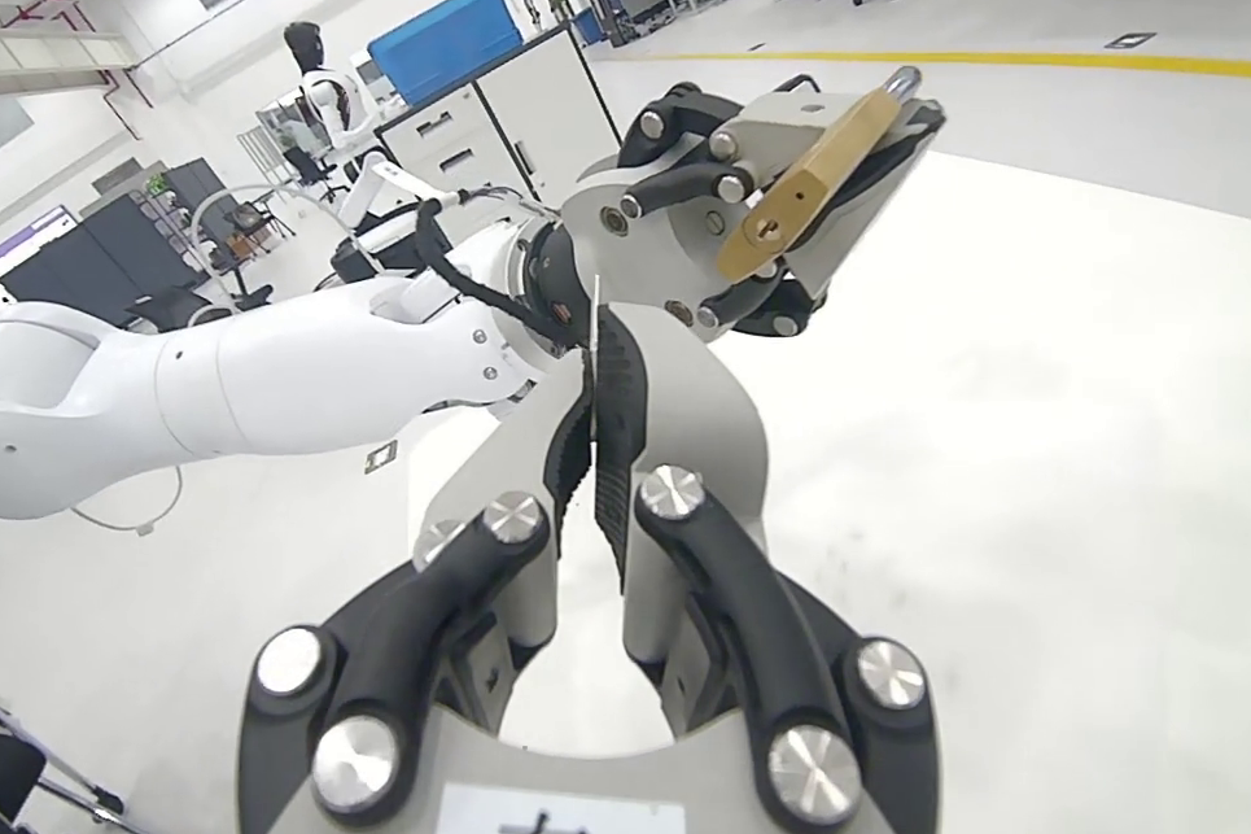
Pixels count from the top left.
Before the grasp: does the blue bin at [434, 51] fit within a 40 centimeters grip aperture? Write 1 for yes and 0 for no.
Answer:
1
